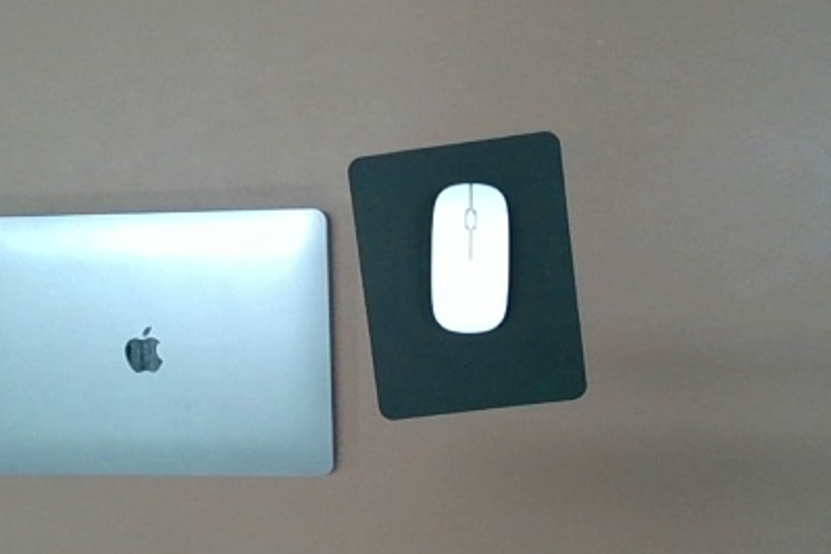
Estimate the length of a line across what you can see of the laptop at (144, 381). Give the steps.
True size ≈ 20.9 cm
Endpoints: (140, 215), (147, 473)
Size in the image = √((147 - 140)² + (473 - 215)²) = 258 px
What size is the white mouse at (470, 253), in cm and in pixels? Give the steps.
True size ≈ 11.2 cm
Endpoints: (470, 184), (470, 332)
Size in the image = 332 - 184 = 148 px
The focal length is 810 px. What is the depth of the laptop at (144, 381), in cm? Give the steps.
Depth = focal length × true size / size in the image = 810 × 20.9 / 258 = 65.6 cm
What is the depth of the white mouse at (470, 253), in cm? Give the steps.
Depth = focal length × true size / size in the image = 810 × 11.2 / 148 = 61.3 cm
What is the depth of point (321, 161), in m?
0.63
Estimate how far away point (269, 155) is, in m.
0.63
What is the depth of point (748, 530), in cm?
63.6
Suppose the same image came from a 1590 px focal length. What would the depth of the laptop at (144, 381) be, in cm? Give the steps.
Depth = focal length × true size / size in the image = 1590 × 20.9 / 258 = 128.8 cm
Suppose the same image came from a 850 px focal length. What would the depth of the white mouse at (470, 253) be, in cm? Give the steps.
Depth = focal length × true size / size in the image = 850 × 11.2 / 148 = 64.3 cm
